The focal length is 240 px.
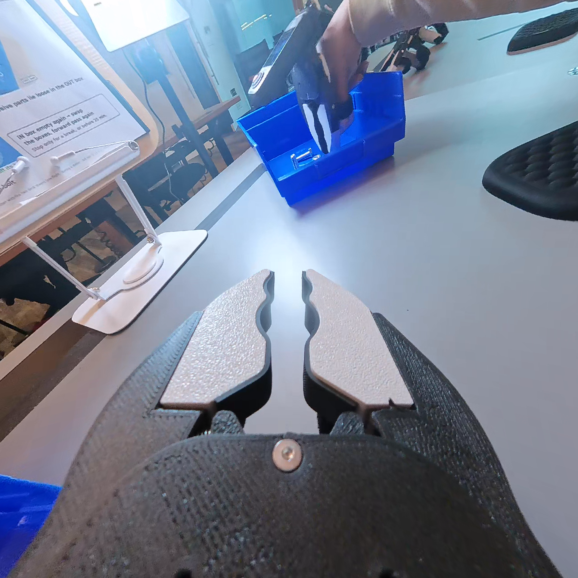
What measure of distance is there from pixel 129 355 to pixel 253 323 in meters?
0.276

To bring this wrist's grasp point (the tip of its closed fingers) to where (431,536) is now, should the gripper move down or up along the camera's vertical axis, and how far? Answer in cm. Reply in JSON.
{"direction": "down", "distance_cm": 5.0}

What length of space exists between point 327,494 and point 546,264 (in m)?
0.247

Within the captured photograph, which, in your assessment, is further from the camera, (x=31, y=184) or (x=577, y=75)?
(x=577, y=75)

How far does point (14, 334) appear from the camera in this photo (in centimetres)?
219.2

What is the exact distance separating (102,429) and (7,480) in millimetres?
146

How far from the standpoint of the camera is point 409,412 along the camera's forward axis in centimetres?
6.2

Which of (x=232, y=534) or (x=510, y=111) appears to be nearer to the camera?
(x=232, y=534)

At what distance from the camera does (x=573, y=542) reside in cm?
10.4

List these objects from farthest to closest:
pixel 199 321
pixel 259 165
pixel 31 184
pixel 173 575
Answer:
pixel 259 165 → pixel 31 184 → pixel 199 321 → pixel 173 575

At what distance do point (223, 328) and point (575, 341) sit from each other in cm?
21.2

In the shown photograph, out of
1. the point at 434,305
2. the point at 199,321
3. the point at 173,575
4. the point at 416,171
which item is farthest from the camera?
the point at 416,171

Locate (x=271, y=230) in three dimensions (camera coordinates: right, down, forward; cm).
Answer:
(-2.7, -9.0, 37.3)

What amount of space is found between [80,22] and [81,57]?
0.217 m

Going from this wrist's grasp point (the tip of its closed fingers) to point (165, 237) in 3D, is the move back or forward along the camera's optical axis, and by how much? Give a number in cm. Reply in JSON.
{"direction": "forward", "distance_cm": 35.0}

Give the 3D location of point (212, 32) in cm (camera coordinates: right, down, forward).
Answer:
(-136.5, -459.0, 433.7)

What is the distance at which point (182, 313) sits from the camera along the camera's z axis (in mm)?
310

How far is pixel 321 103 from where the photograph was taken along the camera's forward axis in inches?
14.35

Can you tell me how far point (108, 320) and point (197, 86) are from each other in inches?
208.71

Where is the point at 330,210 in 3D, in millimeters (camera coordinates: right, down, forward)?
(60, -114, 350)

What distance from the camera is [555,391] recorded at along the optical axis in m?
0.138

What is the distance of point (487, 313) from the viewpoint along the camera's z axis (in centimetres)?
18.0

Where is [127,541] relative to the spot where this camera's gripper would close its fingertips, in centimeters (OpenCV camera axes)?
(-2.6, 5.0, -10.5)

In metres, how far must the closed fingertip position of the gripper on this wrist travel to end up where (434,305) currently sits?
0.133

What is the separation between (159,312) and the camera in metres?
0.329

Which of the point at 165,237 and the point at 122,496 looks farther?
the point at 165,237

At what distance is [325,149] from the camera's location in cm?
44.7
